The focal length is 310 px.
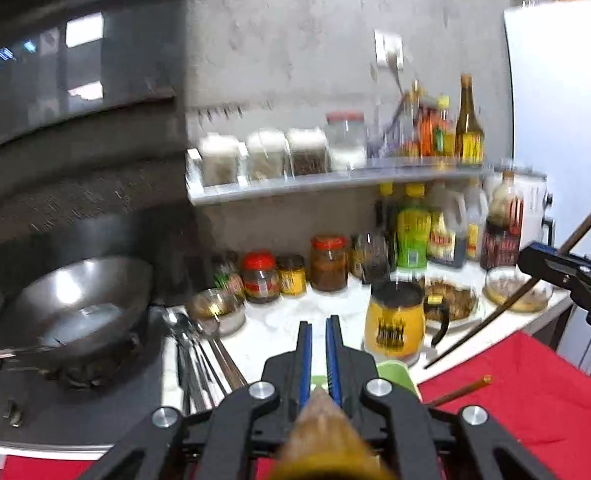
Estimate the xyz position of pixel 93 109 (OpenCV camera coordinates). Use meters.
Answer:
(-0.416, -0.271, 0.490)

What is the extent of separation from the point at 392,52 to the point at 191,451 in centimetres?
89.1

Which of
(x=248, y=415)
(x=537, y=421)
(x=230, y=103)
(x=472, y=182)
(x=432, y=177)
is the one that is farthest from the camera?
(x=472, y=182)

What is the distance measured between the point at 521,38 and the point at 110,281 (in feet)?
4.811

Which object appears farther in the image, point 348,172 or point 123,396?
point 348,172

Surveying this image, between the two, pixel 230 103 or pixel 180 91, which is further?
pixel 230 103

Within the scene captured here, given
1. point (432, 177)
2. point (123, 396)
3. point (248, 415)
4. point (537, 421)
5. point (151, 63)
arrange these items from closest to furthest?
point (248, 415) < point (537, 421) < point (123, 396) < point (151, 63) < point (432, 177)

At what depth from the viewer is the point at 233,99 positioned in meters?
0.629

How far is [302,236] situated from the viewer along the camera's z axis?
2.518ft

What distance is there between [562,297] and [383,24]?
2.889 ft

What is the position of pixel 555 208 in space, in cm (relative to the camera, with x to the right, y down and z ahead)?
(85.8, -12.0, 75.3)

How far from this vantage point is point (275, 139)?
1.890ft

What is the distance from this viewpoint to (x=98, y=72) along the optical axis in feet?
1.528

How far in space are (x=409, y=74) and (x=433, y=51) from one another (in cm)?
13.6

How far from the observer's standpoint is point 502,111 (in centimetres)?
86.1

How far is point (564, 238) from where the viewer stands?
72.4 cm

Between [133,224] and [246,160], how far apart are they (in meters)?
0.297

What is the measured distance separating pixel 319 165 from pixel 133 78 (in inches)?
17.29

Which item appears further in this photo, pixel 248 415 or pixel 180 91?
pixel 180 91

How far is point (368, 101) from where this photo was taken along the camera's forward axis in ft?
2.364

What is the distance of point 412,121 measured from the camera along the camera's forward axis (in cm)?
68.2

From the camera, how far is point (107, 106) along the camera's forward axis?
1.640 ft

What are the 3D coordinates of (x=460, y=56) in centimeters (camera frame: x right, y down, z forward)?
(51.4, -60.0, 75.3)
